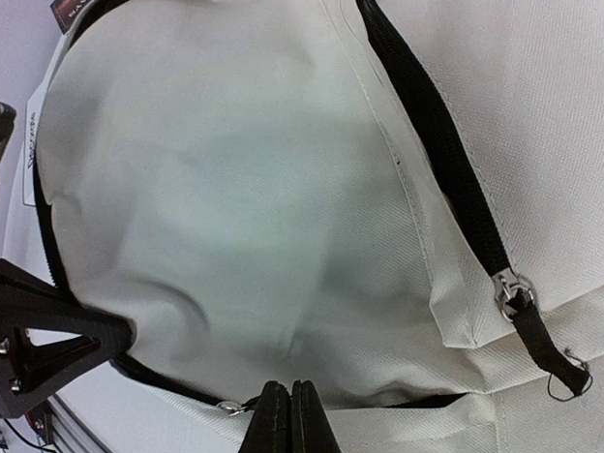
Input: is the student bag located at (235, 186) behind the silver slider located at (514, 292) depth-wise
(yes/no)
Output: Yes.
